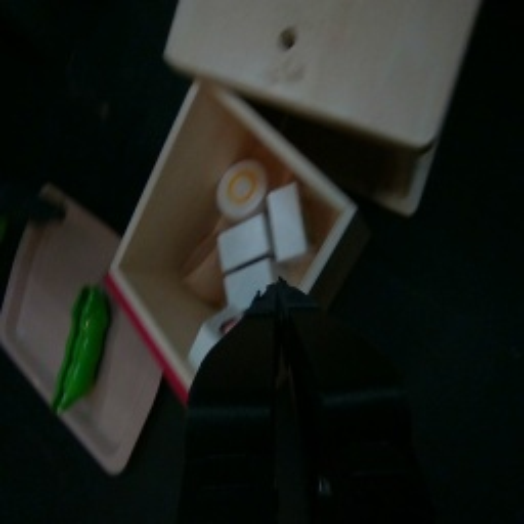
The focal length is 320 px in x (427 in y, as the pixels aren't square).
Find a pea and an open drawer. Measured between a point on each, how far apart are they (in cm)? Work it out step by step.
Pea: pixel (86, 344), depth ~ 29.9 cm
Open drawer: pixel (168, 222), depth ~ 23.1 cm
Difference in the image plane ~ 12.6 cm
Depth difference = 29.9 - 23.1 = 6.8 cm
Distance = sqrt(difference in the image plane**2 + depth difference**2) = sqrt(12.6**2 + 6.8**2) = 14.3 cm
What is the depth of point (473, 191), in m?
0.214
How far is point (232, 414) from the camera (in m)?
0.071
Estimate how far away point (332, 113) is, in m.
0.152
